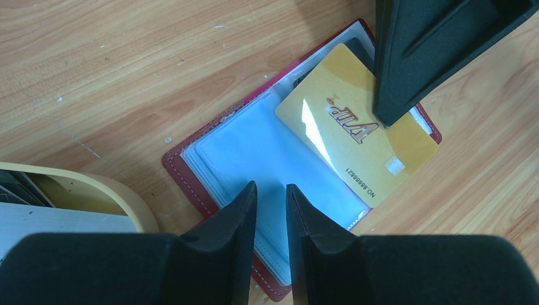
the gold card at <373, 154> left-right offset from the jaws ... right: 5.8 cm
the small white scrap at <395, 166> fingertip range ... 7.3 cm
the gold card along-axis distance ahead of gripper ... 2.2 cm
